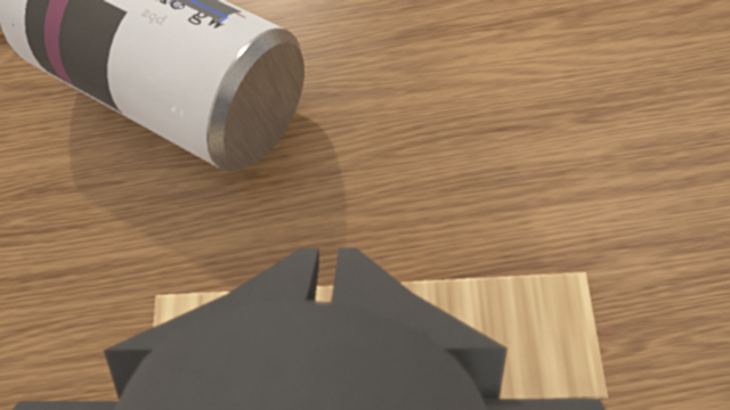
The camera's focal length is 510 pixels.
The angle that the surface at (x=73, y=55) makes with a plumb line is 40°.
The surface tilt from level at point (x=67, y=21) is 28°.
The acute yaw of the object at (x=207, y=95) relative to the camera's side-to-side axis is 30°.
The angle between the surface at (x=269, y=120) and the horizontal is 90°.
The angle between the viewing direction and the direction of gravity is 18°.
